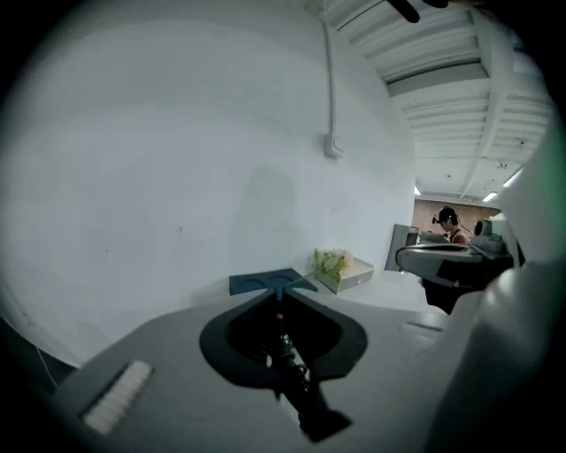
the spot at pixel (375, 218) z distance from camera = 81.1 cm
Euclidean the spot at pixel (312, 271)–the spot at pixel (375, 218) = 61.8 cm
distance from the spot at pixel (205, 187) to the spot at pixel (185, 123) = 19.0 cm
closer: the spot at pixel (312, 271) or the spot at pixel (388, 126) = the spot at pixel (312, 271)
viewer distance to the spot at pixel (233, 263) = 39.4 cm
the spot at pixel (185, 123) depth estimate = 25.6 cm
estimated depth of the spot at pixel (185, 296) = 32.7 cm
